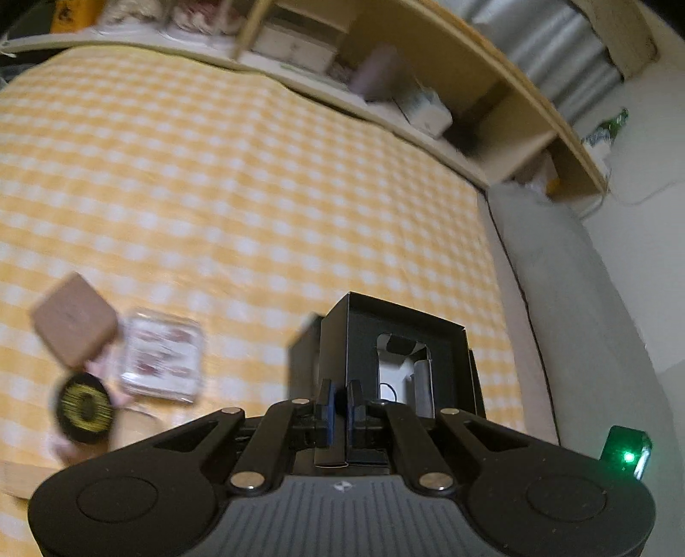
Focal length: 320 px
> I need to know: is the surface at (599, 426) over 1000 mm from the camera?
no
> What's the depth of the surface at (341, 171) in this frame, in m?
0.465 m, roughly.
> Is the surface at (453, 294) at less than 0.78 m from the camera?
yes
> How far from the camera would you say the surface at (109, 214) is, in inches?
Around 9.9 in.
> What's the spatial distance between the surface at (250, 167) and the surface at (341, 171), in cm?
About 15.3 cm.
